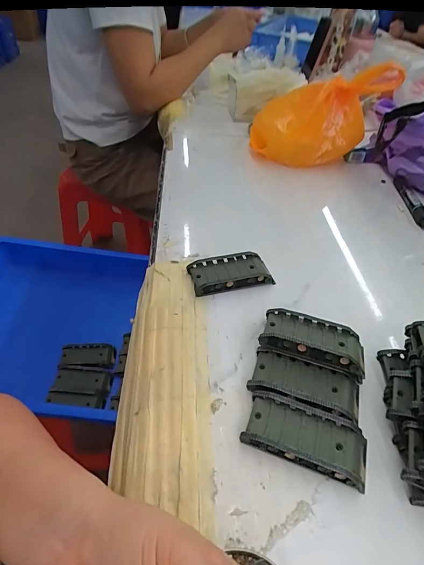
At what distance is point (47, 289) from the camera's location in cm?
76.6

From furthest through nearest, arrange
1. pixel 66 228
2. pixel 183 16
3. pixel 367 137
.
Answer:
pixel 183 16
pixel 66 228
pixel 367 137

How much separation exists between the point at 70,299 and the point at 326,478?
692mm

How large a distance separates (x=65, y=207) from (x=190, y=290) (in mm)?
960

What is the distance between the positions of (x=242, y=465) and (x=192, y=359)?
0.099 metres

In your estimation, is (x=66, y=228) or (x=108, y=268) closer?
(x=108, y=268)

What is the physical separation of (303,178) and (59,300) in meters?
0.598

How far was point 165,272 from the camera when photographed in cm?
40.1

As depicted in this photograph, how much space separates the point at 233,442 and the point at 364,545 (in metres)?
0.110

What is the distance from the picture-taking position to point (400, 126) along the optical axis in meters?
0.564

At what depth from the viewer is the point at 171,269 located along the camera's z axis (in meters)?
0.406

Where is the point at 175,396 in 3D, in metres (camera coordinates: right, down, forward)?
(-0.031, 0.096, 0.286)

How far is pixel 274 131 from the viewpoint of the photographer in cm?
55.8

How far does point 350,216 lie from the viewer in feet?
1.890

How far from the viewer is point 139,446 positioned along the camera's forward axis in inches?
10.25

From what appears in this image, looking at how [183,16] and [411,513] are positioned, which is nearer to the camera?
[411,513]

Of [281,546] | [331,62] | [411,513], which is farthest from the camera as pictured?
[331,62]

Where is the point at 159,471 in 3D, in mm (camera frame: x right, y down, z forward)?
(-38, 137, 245)

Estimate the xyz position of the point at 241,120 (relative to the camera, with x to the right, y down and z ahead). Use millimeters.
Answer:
(65, -361, 753)

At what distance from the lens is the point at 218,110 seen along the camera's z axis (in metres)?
0.777

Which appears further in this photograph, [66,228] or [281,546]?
[66,228]

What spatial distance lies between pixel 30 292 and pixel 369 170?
749mm

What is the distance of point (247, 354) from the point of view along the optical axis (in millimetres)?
335
